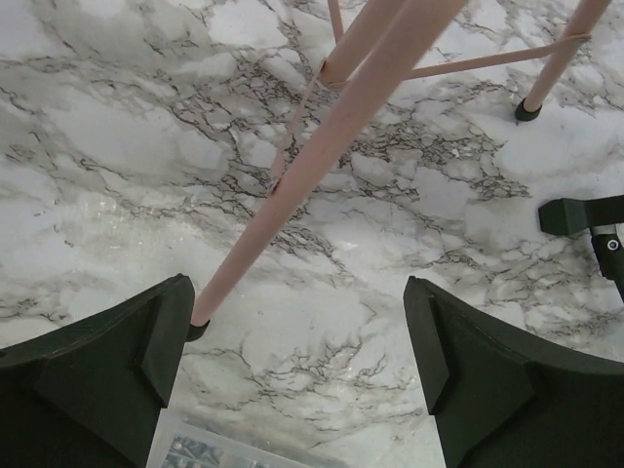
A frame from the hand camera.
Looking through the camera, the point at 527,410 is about 2.6 inches away.
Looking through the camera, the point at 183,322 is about 5.5 inches away.
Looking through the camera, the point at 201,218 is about 10.8 inches away.
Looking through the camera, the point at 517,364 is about 2.7 inches away.
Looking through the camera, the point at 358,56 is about 9.1 inches away.
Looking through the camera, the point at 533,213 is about 14.2 inches away.
